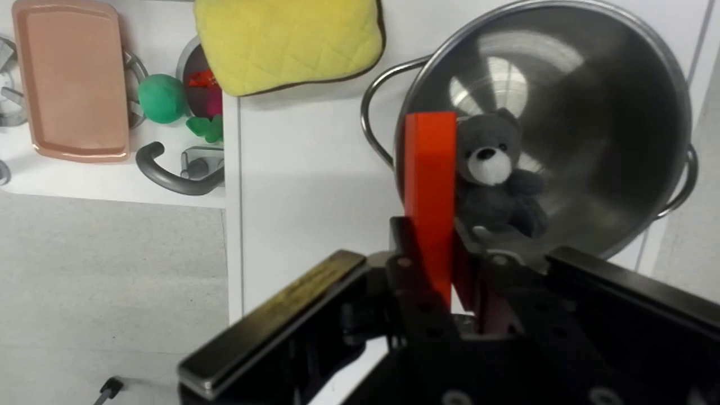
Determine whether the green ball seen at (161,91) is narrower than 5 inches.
Yes
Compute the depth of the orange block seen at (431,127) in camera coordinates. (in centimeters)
It's roughly 15.1 centimeters from the lens.
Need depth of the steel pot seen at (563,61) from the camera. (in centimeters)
It's about 19.1 centimeters away.
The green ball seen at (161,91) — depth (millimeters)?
Around 554 millimeters.
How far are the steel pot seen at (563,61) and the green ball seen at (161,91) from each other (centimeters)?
Close to 51.8 centimeters.
